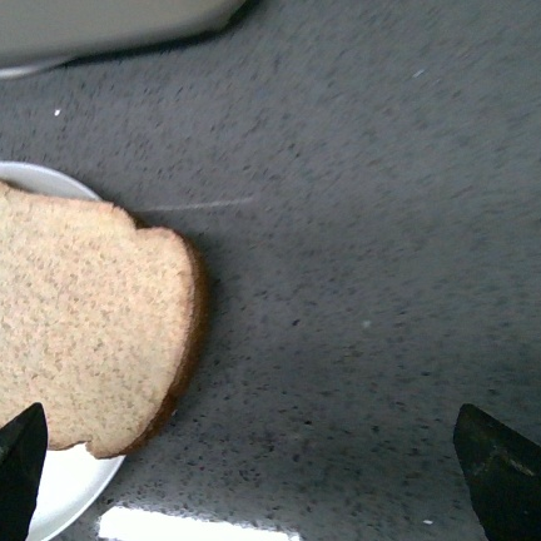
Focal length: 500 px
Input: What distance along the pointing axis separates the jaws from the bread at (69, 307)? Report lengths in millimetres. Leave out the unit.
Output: 103
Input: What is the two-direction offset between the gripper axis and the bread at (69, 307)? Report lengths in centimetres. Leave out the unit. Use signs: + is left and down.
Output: [6.2, 3.4]
